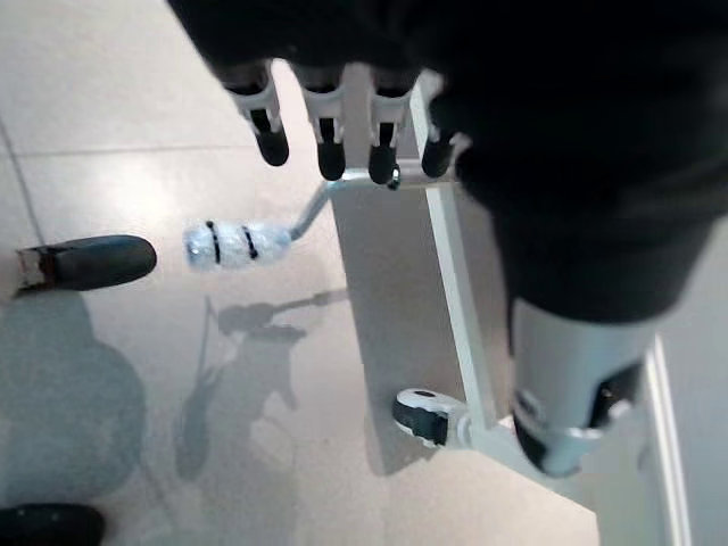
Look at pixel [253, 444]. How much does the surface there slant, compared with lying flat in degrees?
around 0°

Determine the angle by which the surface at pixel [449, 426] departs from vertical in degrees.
around 83°

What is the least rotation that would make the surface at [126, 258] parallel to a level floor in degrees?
around 27°

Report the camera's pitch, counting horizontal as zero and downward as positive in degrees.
around 64°

